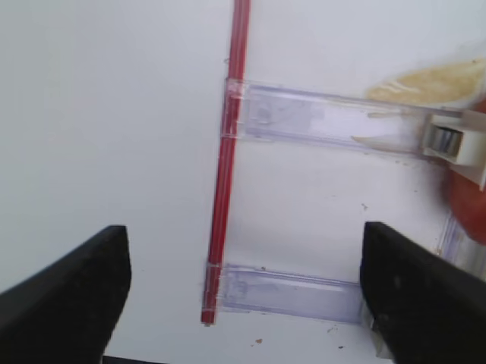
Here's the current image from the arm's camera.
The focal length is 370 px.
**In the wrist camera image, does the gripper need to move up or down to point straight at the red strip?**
Up.

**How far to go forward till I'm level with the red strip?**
Around 5.8 inches.

